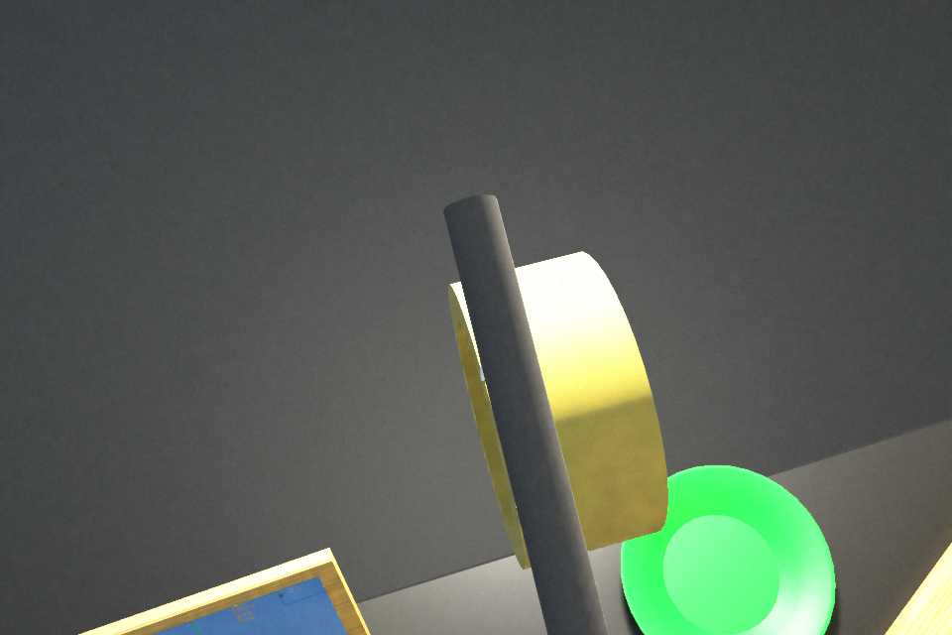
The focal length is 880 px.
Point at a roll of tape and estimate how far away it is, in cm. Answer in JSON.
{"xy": [581, 403], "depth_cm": 26.3}
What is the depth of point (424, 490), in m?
1.25
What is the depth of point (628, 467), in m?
0.27
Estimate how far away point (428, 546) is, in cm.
121.6
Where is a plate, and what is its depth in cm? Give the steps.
Location: (730, 561)
Edges: (622, 550), (828, 550)
Size in pixels = 828 − 622 = 206 px
Physical size ≈ 14.0 cm
Depth = focal length × physical size / size in pixels = 880 × 14.0 / 206 = 59.8 cm
